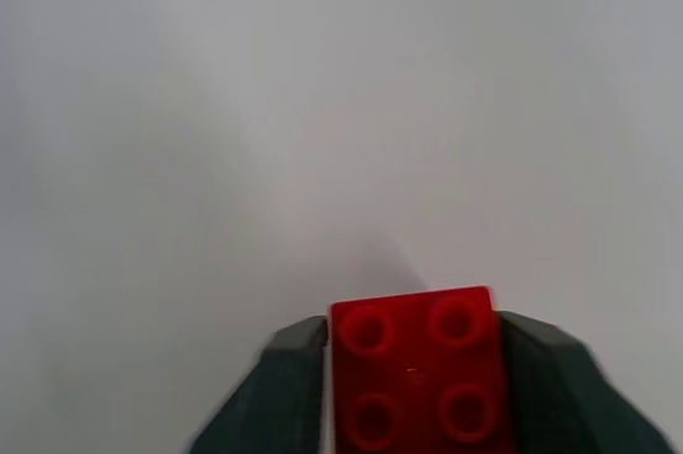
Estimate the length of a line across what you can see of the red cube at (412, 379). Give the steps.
Real size ≈ 3.1 cm
Edge pixels: (332, 387), (506, 371)
Size in pixels = sqrt((506 - 332)^2 + (387 - 371)^2) = 175 px
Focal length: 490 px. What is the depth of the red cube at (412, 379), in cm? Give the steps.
Depth = focal length * real size / size in pixels = 490 * 3.1 / 175 = 8.7 cm
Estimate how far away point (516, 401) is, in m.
0.082
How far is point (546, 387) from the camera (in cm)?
7.1
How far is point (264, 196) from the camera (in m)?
0.136
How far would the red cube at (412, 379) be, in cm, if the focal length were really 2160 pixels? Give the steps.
Depth = focal length * real size / size in pixels = 2160 * 3.1 / 175 = 38.3 cm
